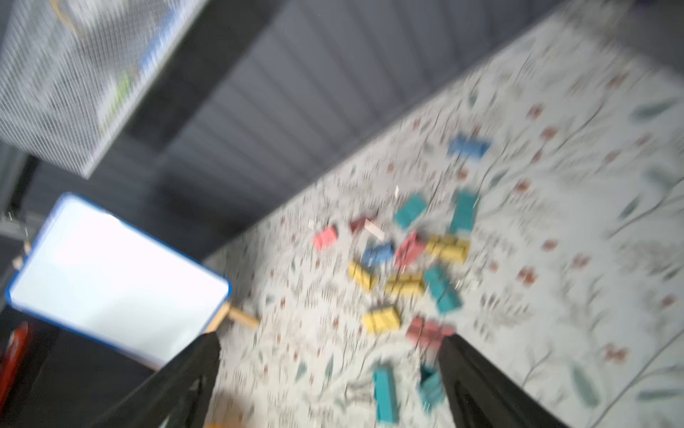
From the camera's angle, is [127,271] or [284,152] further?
[284,152]

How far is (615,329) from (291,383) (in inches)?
15.97

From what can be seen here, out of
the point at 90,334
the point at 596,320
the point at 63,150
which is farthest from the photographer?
the point at 90,334

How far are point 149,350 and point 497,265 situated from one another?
598mm

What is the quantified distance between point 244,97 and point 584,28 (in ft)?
1.774

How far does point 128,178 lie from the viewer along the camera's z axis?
546 millimetres

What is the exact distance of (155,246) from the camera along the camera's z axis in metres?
0.417

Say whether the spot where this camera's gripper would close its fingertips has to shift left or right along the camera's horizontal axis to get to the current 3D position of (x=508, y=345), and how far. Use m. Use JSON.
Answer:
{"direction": "right", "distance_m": 0.187}

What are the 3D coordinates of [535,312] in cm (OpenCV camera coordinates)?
(21.5, 10.0, 25.2)

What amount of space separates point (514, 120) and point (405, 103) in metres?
0.198

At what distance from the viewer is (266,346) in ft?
1.536

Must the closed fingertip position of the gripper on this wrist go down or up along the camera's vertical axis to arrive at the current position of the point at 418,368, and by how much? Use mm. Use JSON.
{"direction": "down", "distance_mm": 132}

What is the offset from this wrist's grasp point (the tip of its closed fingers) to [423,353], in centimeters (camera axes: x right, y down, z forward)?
(11.4, 11.6, 20.4)

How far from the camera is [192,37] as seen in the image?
14.47 inches

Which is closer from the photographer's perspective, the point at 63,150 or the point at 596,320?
the point at 596,320

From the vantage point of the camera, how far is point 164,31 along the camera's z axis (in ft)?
0.842

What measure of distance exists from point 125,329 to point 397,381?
0.478 meters

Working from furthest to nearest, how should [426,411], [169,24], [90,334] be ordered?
[90,334] > [426,411] > [169,24]

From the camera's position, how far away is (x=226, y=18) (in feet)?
1.167

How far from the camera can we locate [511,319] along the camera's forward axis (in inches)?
10.28

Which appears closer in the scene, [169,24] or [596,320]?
[596,320]

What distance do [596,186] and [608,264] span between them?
8.2cm

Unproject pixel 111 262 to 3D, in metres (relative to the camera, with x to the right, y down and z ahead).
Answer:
(-0.374, 0.084, 0.408)

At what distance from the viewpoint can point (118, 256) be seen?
0.408 metres

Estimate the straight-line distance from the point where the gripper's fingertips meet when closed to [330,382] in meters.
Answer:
0.325

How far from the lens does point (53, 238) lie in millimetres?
383

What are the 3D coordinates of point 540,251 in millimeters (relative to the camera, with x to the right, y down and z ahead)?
(236, 44, 270)
